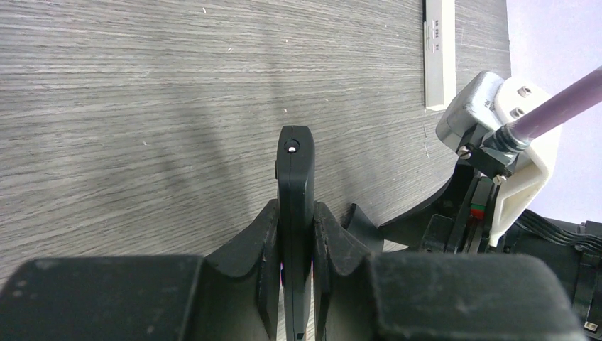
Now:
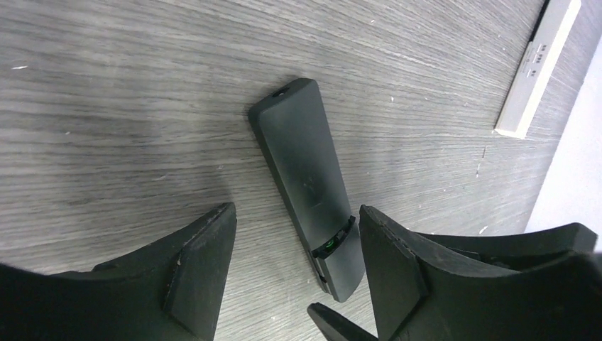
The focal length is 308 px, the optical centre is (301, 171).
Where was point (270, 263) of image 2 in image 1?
hidden
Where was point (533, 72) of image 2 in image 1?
[437, 46]
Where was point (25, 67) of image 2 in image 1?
out of view
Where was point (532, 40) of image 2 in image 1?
[425, 20]
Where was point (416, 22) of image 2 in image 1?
[281, 37]
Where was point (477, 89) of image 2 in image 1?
[384, 77]
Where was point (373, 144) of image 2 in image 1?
hidden
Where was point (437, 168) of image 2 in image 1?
[374, 160]
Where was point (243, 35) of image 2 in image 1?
[85, 97]
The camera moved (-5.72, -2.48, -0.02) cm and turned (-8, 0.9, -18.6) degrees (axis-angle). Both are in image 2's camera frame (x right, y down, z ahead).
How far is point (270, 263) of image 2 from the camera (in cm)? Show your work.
In image 1: hidden, so can't triangulate
Depth by eye ≈ 18.1 cm
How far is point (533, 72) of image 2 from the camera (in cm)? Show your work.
In image 1: (437, 46)
Lens distortion: small
With the camera's turn undone = (437, 46) rotated by (8, -0.9, 18.6) degrees = (480, 48)
Shift in x = 480 - 533 = -53 px
Pixels from centre = 480 - 301 = 179 px
Depth = (focal length × move right - pixels from centre × move ahead) / shift = (308 × (-5.72) - 179 × (-0.02)) / (-53) = (-1761.76 - (-3.58)) / (-53) = -1758.18 / (-53) = 33.2 cm
